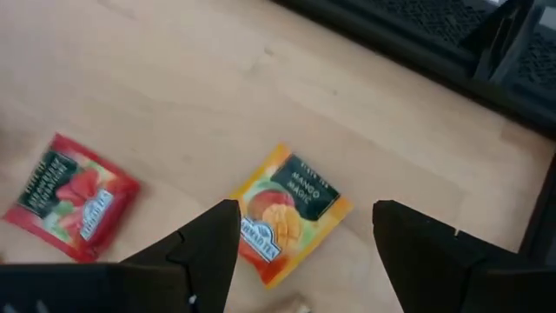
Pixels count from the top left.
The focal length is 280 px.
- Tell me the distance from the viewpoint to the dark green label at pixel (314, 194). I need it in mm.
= 186
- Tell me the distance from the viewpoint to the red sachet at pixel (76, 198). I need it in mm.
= 183
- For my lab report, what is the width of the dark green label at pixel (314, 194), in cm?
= 2.3
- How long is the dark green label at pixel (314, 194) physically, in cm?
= 4.1
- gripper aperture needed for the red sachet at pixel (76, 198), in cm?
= 6.9
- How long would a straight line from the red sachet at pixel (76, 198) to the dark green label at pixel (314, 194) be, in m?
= 0.157
